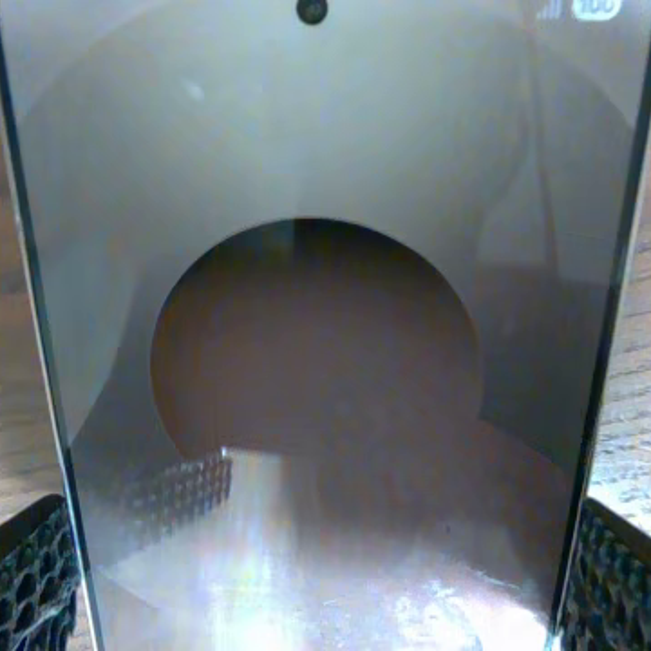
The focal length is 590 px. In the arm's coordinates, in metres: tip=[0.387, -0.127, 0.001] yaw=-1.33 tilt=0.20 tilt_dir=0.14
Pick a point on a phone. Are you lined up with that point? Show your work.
Phone: pixel (326, 178)
Where the gripper would land: (317, 524)
Gap right in the picture ~ 0.001 m
Gap up in the picture ~ 0.056 m
Picture right, in the arm's axes = (cos(yaw), sin(yaw)) = (cos(-1.33), sin(-1.33)) = (0.238, -0.971)
Picture up, in the arm's axes = (-sin(yaw), cos(yaw)) = (0.971, 0.238)
Move = gap right * picture right + gap up * picture up = 0.001 * (0.238, -0.971) + 0.056 * (0.971, 0.238) = (0.055, 0.012) m
Goal = tip + move = (0.387, -0.127) + (0.055, 0.012) = (0.442, -0.115) m
Length of the move = sqrt(0.055**2 + 0.012**2) = 0.056 m
Lined up (within 0.02 m)? 0.056 >= 0.02, so no
